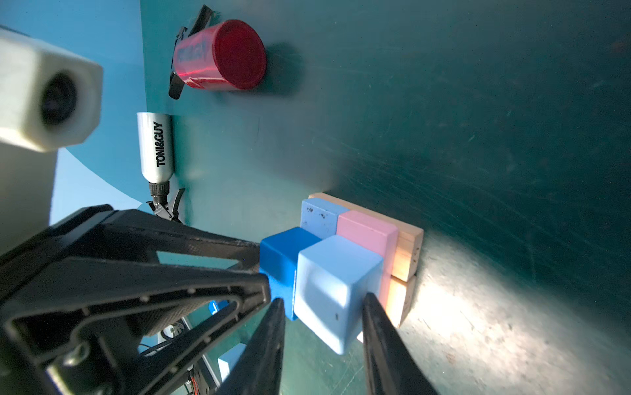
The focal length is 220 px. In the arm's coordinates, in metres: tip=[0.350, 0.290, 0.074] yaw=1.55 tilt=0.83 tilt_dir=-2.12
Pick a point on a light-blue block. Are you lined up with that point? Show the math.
Light-blue block: at (340, 270)
Spot straight below the gripper: (315, 307)
Offset right in the image ≈ 0.009 m
Offset up in the image ≈ 0.016 m
Image right, in the arm's axes = (cos(yaw), sin(yaw)) = (cos(1.55), sin(1.55)) = (0.021, 1.000)
Image up, in the arm's axes = (-sin(yaw), cos(yaw)) = (-1.000, 0.021)
Move = offset right * image right + offset up * image up = 0.009 * (0.021, 1.000) + 0.016 * (-1.000, 0.021) = (-0.016, 0.009) m
Goal = tip + move = (0.350, 0.290) + (-0.016, 0.009) = (0.334, 0.299) m
Distance to move = sqrt((-0.016)^2 + 0.009^2) = 0.018 m
Lined up (within 0.02 m)? 0.018 < 0.02, so yes
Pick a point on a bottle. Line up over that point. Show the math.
Bottle: at (154, 122)
Spot straight below the gripper: (315, 307)
Offset right in the image ≈ -0.390 m
Offset up in the image ≈ 0.116 m
Image right, in the arm's axes = (cos(yaw), sin(yaw)) = (cos(1.55), sin(1.55)) = (0.021, 1.000)
Image up, in the arm's axes = (-sin(yaw), cos(yaw)) = (-1.000, 0.021)
Move = offset right * image right + offset up * image up = -0.390 * (0.021, 1.000) + 0.116 * (-1.000, 0.021) = (-0.124, -0.388) m
Goal = tip + move = (0.350, 0.290) + (-0.124, -0.388) = (0.226, -0.098) m
Distance to move = sqrt((-0.124)^2 + (-0.388)^2) = 0.407 m
Lined up before moving (within 0.02 m)? 0.407 >= 0.02, so no
